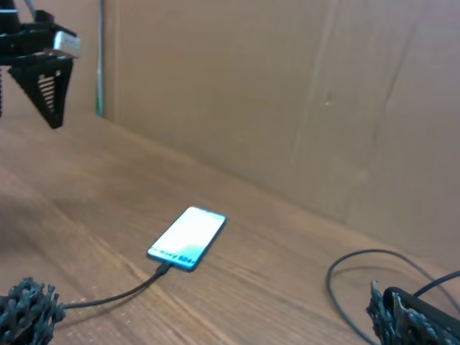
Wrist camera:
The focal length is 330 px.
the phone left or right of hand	left
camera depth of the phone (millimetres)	495
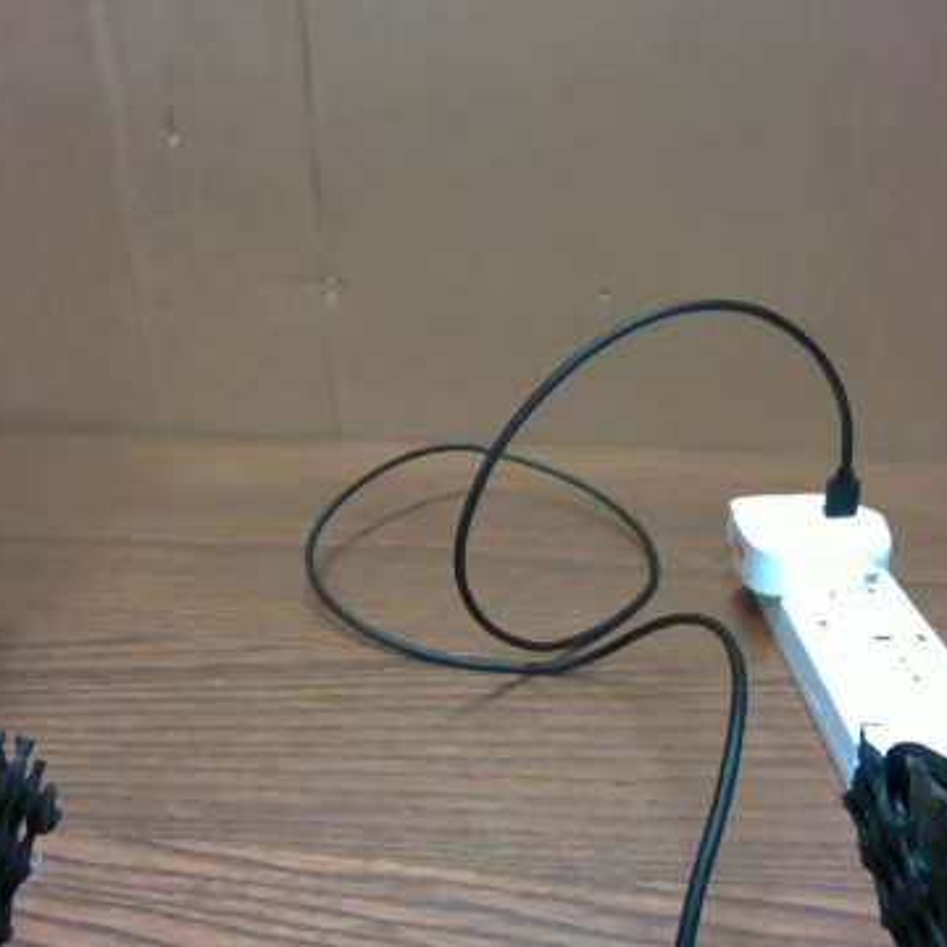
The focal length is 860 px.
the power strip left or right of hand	right
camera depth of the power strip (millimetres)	348
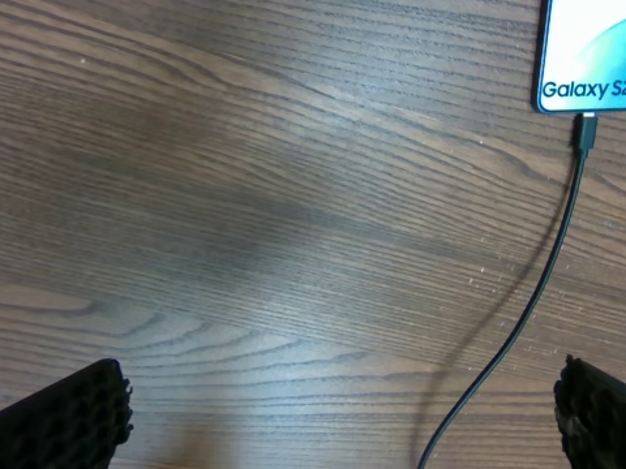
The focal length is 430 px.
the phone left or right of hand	right
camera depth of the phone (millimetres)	244
